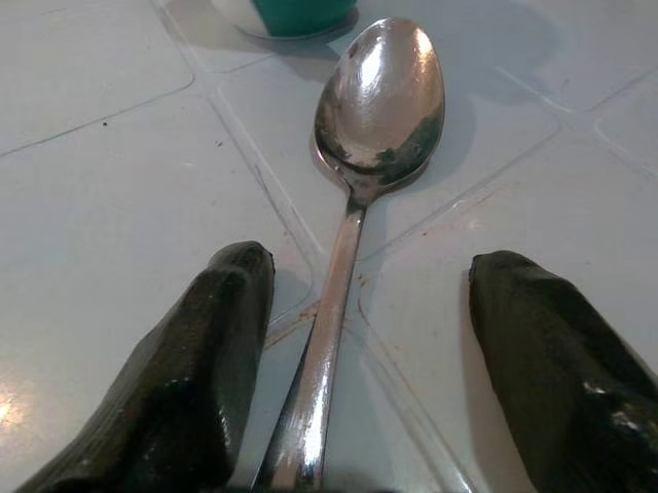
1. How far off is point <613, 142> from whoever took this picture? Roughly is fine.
Approximately 0.13 m.
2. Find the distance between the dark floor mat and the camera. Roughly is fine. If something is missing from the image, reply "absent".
absent
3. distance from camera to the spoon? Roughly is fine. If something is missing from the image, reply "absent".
The camera is 0.12 m from the spoon.
